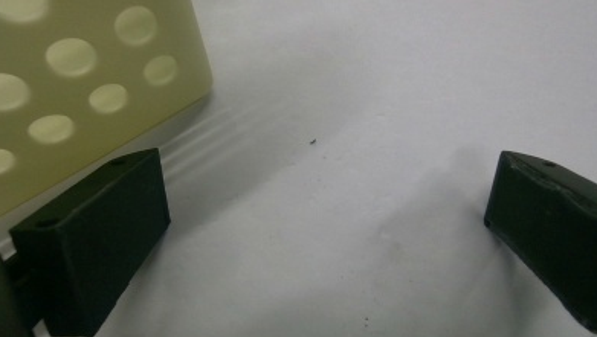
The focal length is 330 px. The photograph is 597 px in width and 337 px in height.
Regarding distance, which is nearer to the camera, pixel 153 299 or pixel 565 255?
pixel 565 255

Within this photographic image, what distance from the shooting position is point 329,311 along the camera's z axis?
86 millimetres

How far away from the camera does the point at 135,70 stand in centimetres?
8.5

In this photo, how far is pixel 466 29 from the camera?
12.8 centimetres

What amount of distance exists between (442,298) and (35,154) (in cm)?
11.2

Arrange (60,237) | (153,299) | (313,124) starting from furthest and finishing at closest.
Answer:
(313,124) → (153,299) → (60,237)

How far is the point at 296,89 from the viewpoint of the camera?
115 mm

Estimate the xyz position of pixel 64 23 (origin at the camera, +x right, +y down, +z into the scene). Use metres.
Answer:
(-0.046, -0.029, 0.066)

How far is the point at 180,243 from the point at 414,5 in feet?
0.410

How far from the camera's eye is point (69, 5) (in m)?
0.065

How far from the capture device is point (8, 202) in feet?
0.302

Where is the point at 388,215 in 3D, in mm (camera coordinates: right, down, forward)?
(26, 14, 97)

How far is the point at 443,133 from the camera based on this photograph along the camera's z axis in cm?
10.8

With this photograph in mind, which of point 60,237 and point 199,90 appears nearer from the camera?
point 60,237

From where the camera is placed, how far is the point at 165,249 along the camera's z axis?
93 millimetres

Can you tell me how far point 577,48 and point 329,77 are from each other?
99mm

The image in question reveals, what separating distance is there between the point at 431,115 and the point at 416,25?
0.042 meters

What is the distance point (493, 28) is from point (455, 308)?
109 millimetres

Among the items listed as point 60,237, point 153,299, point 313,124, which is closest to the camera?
point 60,237

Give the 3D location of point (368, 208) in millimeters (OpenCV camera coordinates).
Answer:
(21, 12, 98)

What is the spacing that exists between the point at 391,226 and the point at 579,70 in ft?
0.321

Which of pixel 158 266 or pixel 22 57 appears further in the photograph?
pixel 158 266

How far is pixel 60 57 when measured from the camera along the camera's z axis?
7.1cm
